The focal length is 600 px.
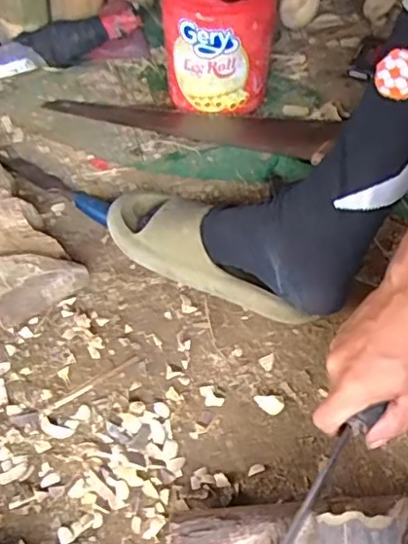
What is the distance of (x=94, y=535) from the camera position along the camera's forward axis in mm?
487

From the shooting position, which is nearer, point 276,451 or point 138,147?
point 276,451

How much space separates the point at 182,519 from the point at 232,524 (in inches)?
1.58

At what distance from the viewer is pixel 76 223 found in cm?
73.1

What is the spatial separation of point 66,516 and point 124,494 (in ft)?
0.182

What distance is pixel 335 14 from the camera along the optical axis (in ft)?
3.221

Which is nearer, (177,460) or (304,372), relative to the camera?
(177,460)

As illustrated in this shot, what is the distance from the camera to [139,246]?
638 millimetres

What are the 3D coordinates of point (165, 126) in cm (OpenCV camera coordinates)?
(-4.9, -17.3, 79.7)

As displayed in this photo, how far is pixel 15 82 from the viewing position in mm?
866

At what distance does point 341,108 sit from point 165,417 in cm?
49.5

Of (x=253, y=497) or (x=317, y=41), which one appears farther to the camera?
(x=317, y=41)

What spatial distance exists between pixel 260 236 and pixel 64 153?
1.087 ft

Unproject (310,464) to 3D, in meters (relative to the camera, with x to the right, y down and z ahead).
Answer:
(0.098, 0.177, 0.526)

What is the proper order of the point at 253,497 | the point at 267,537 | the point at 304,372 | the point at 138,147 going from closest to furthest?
the point at 267,537 → the point at 253,497 → the point at 304,372 → the point at 138,147

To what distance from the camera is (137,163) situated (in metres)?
0.776

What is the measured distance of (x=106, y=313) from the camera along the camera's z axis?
64.4 centimetres

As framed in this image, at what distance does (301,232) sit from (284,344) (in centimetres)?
12.0

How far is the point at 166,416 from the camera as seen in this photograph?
1.820 feet

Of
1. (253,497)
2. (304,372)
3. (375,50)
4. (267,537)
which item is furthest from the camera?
(375,50)

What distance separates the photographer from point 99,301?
657 mm

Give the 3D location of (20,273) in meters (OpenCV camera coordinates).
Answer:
(-0.181, 0.005, 0.598)

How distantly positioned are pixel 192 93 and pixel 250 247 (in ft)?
0.987
